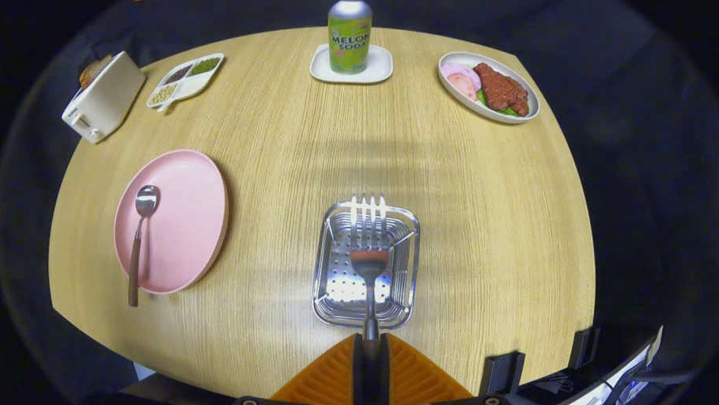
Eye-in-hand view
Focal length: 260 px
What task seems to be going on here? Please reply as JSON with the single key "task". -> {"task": "moving a fork over or into a metal basket"}
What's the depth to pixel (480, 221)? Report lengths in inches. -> 11.9
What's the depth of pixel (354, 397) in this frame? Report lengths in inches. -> 2.7
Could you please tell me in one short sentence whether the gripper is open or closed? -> The gripper looks closed.
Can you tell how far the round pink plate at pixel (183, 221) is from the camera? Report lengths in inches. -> 11.2
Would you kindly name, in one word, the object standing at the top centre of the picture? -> Can
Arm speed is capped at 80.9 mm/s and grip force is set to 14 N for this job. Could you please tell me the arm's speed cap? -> 80.9 mm/s
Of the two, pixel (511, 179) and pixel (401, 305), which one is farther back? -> pixel (511, 179)
